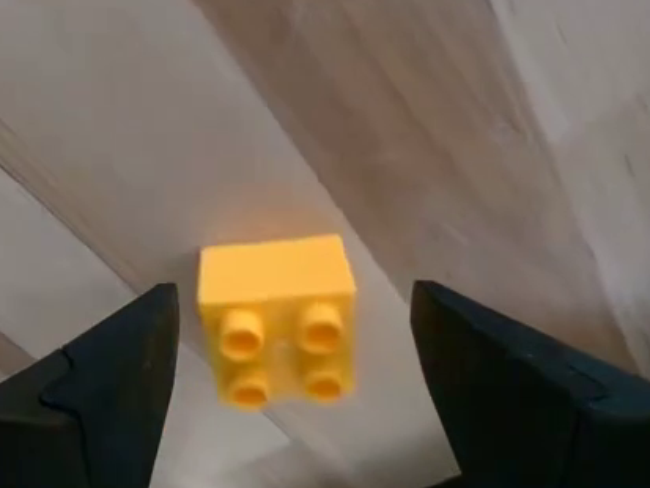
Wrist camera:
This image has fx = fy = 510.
1. How would the gripper need to translate, in its own coordinates, for its tips to touch the small yellow-orange block, in meters? Just the number. Count right and down and forward as positive.
(-0.006, +0.001, -0.007)
